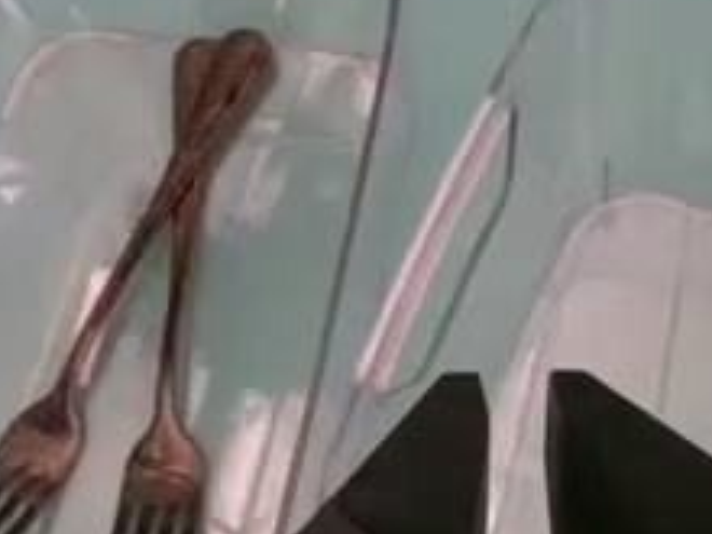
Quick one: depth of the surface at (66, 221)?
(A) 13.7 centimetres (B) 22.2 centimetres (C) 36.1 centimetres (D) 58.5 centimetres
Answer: (C)
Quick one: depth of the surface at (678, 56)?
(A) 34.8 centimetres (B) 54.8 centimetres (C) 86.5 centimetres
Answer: (A)
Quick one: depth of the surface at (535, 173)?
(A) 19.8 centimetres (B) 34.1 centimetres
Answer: (B)
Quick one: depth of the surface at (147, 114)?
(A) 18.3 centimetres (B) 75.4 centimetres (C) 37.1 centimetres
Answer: (C)
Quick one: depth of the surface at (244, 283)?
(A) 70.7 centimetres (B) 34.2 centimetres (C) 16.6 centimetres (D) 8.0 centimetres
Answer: (B)
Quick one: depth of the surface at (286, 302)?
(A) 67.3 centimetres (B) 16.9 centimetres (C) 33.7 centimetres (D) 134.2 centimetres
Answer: (C)
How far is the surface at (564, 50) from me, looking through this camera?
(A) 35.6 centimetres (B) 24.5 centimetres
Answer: (A)
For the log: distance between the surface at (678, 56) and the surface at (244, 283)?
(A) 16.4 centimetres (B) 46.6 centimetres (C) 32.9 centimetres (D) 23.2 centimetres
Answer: (A)
